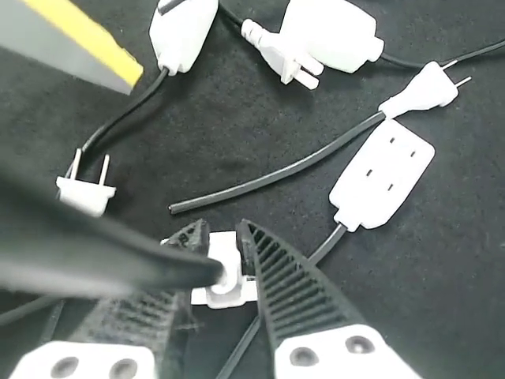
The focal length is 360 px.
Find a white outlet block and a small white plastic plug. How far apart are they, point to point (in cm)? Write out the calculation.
White outlet block: pixel (383, 173), depth ≈ 17.0 cm
Small white plastic plug: pixel (432, 88), depth ≈ 19.5 cm
Gap across the image ≈ 5.9 cm
Depth gap = 19.5 - 17.0 = 2.5 cm
Distance = √(gap across the image² + depth gap²) = √(5.9² + 2.5²) = 6.4 cm
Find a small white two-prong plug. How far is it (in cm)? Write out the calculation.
Position in the image: (285, 58)
Edges: (242, 26), (317, 85)
Size in the image = √((317 - 242)² + (85 - 26)²) = 95 px
Physical size ≈ 5.3 cm
Distance from the camera = focal length · physical size / size in the image = 360 · 5.3 / 95 = 20.1 cm
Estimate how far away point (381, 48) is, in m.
0.199
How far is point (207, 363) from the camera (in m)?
0.160
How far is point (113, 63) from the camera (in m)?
0.131
